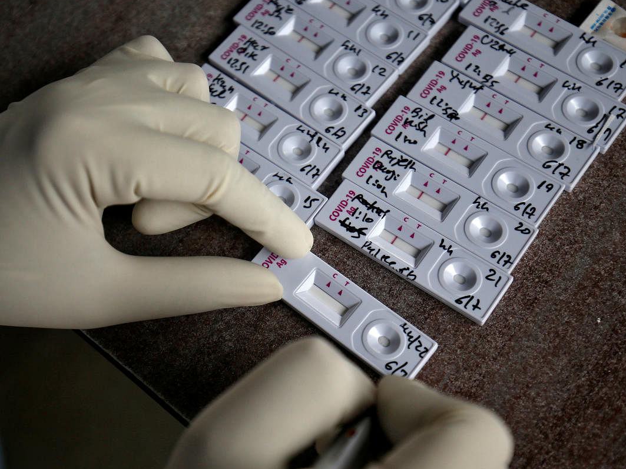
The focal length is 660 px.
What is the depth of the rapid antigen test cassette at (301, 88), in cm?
25.5
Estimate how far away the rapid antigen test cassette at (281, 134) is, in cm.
24.5
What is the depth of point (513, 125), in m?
0.247
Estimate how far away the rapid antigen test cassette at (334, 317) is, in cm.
21.8
